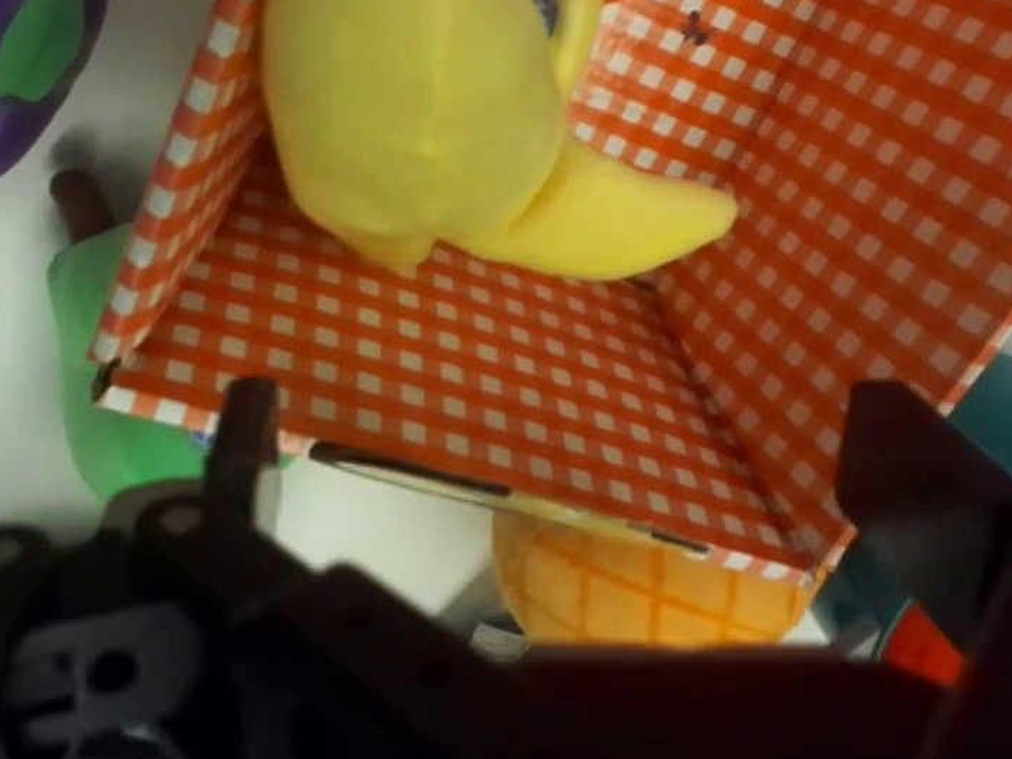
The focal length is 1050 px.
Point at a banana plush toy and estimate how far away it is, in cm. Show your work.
Position in the image: (624, 217)
Edges: (570, 278), (616, 161)
Apparent span = sqrt((616 - 570)^2 + (278 - 161)^2) = 126 px
True span: about 2.7 cm
Depth = focal length * true span / apparent span = 1050 * 2.7 / 126 = 22.5 cm
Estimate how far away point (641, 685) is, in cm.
9.2
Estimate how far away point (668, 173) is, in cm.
30.1
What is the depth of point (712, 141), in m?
0.299
